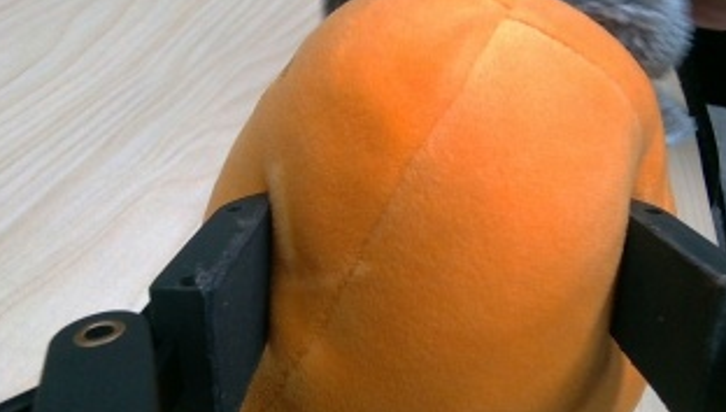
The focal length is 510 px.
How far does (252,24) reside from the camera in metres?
0.312

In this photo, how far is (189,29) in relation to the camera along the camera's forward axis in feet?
0.984

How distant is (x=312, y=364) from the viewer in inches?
3.17

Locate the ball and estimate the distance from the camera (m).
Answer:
(445, 180), 0.074 m

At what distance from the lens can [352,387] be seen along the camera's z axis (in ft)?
0.256

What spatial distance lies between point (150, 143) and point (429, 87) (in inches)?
7.55

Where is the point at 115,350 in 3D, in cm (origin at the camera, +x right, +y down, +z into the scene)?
(-3.0, 1.7, 6.3)

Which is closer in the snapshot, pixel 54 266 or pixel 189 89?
pixel 54 266

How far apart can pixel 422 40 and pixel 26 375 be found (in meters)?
0.162

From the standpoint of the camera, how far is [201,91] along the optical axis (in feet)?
0.866

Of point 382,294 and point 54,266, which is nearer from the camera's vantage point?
point 382,294

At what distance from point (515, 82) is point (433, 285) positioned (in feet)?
0.110

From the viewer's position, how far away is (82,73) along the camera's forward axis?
261 mm

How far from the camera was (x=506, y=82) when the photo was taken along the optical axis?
7.6 cm

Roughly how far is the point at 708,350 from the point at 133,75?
0.896ft

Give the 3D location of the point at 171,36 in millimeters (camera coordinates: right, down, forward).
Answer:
(-110, -98, 293)

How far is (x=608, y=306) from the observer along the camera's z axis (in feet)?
0.278

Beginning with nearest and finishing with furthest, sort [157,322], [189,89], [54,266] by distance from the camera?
[157,322], [54,266], [189,89]
